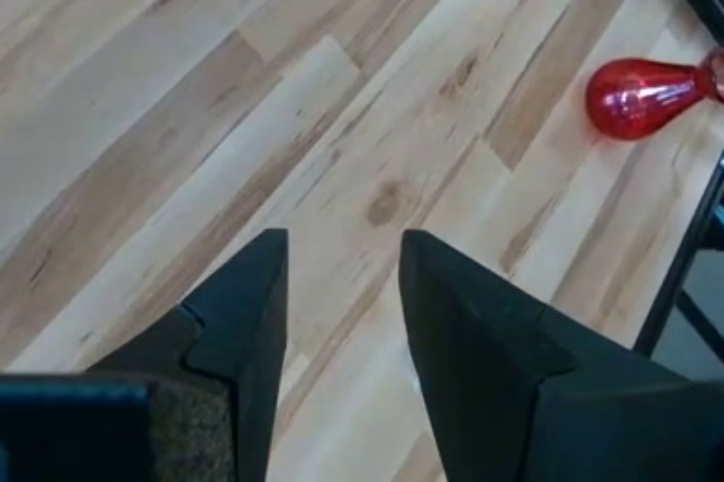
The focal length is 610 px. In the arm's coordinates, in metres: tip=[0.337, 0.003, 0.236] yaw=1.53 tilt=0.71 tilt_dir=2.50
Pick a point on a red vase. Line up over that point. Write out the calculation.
Red vase: pixel (657, 97)
Spot straight below the gripper: (120, 275)
Offset right in the image: about 0.386 m
Offset up in the image: about 0.136 m
Image right, in the arm's axes = (cos(yaw), sin(yaw)) = (cos(1.53), sin(1.53)) = (0.041, 0.999)
Image up, in the arm's axes = (-sin(yaw), cos(yaw)) = (-0.999, 0.041)
Move = offset right * image right + offset up * image up = 0.386 * (0.041, 0.999) + 0.136 * (-0.999, 0.041) = (-0.120, 0.391) m
Target = tip + move = (0.337, 0.003) + (-0.120, 0.391) = (0.217, 0.394) m
Length of the move = sqrt((-0.120)^2 + 0.391^2) = 0.409 m
Lined up to begin with (within 0.02 m)? 0.409 >= 0.02, so no
